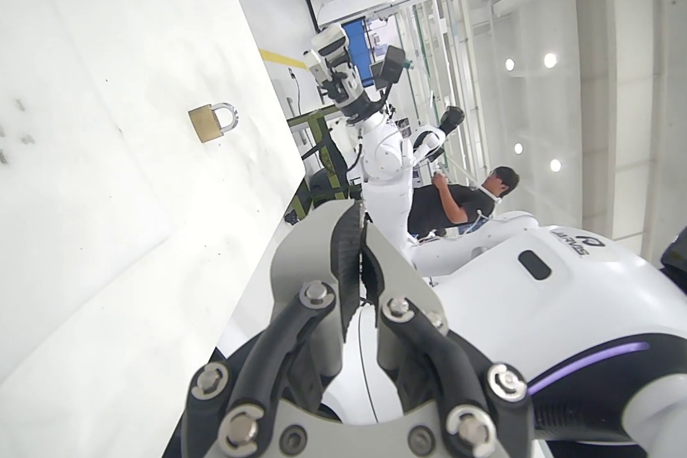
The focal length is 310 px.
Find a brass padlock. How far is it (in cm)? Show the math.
Location: (208, 127)
Edge pixels: (209, 105), (221, 135)
Size in the image = sqrt((221 - 209)**2 + (135 - 105)**2) = 32 px
Real size ~ 4.3 cm
Distance from the camera = focal length * real size / size in the image = 310 * 4.3 / 32 = 41.7 cm
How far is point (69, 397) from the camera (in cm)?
18.7
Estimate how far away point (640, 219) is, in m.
3.746
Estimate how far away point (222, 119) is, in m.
0.496
